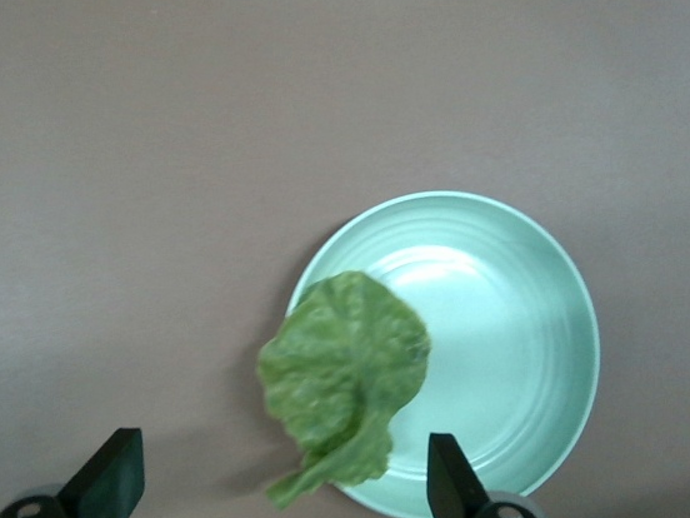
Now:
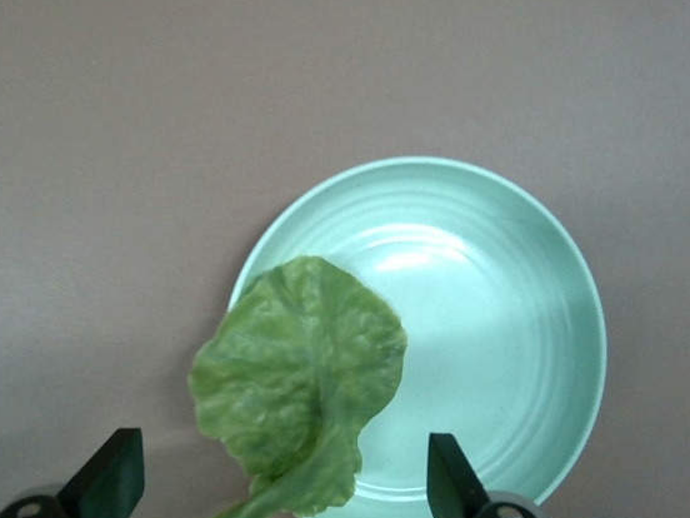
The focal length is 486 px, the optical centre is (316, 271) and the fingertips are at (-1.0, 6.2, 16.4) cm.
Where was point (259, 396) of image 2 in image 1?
[313, 385]
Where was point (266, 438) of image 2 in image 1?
[318, 420]
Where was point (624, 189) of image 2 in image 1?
[617, 219]
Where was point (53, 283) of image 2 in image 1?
[133, 288]
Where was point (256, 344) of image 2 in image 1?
[310, 343]
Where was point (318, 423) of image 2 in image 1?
[360, 409]
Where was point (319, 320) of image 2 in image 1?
[361, 325]
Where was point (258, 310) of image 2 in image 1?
[312, 315]
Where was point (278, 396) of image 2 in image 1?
[328, 386]
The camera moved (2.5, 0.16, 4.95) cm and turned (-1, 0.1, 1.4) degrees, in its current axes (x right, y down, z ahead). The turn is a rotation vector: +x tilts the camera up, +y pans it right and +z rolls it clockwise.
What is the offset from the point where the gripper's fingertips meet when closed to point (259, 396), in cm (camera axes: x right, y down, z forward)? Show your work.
In image 1: (313, 385)
Lens distortion: small
Without the rotation = (313, 385) rotated by (1, -0.1, -1.4) degrees = (315, 376)
Shift in x = 315 − 259 = 56 px
Pixels from centre = 315 − 316 = -1 px
Depth = (focal length × move right − pixels from centre × move ahead) ÷ shift = (486 × 2.5 − (-1) × 4.95) ÷ 56 = (1215 − (-4.95)) ÷ 56 = 1219.95 ÷ 56 = 21.8 cm
Right of the camera = (x − centre x) × depth ÷ focal length = (259 − 316) × 21.8 ÷ 486 = -2.6 cm
Down from the camera = (y − centre y) × depth ÷ focal length = (396 − 271) × 21.8 ÷ 486 = 5.6 cm
Offset = (right, down, depth) − fingertips = (-2.6, 5.6, 21.8) − (-1.0, 6.2, 16.4) = (-1.6, -0.6, 5.4) cm
Between the fingers? no
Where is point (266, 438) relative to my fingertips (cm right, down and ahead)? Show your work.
In image 1: (318, 420)
Lens distortion: small
Without the rotation = (318, 420) rotated by (1, -0.1, -1.4) degrees = (321, 411)
Shift in x = 321 − 266 = 55 px
Pixels from centre = 321 − 316 = 5 px
Depth = (focal length × move right − pixels from centre × move ahead) ÷ shift = (486 × 2.5 − 5 × 4.95) ÷ 55 = (1215 − 24.75) ÷ 55 = 1190.25 ÷ 55 = 21.6 cm
Right of the camera = (x − centre x) × depth ÷ focal length = (266 − 316) × 21.6 ÷ 486 = -2.2 cm
Down from the camera = (y − centre y) × depth ÷ focal length = (438 − 271) × 21.6 ÷ 486 = 7.4 cm
Offset = (right, down, depth) − fingertips = (-2.2, 7.4, 21.6) − (-1.0, 6.2, 16.4) = (-1.2, 1.2, 5.2) cm
Between the fingers? no
